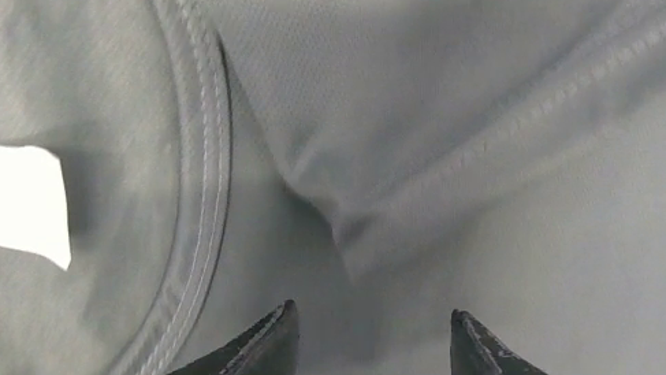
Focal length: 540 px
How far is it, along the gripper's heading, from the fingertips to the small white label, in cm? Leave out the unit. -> 0.8
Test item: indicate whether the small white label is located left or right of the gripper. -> left
